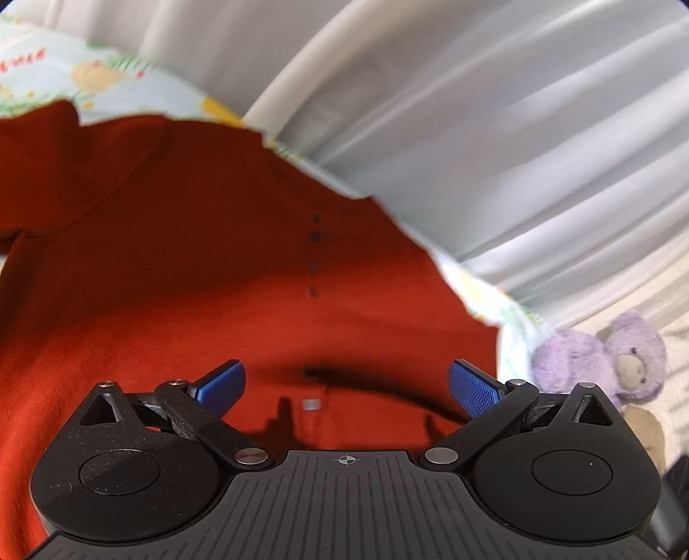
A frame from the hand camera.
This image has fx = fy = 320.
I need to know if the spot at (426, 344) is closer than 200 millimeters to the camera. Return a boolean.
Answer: false
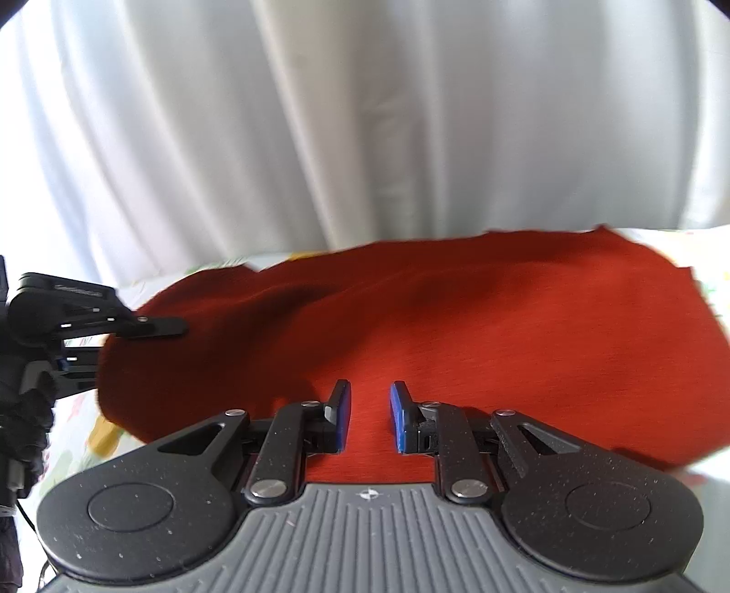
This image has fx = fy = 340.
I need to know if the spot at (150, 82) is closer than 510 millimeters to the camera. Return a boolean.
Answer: true
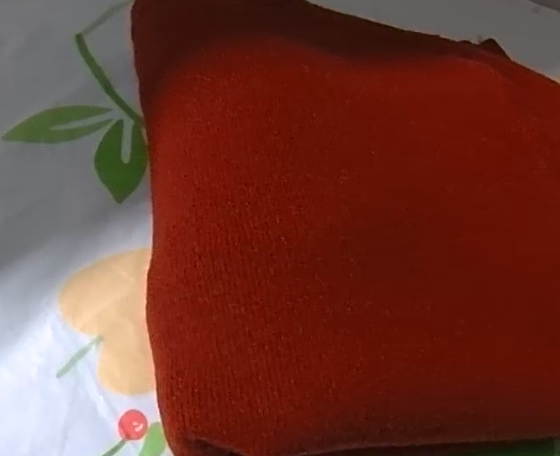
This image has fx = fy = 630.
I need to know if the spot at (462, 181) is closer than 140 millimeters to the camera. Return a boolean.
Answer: false
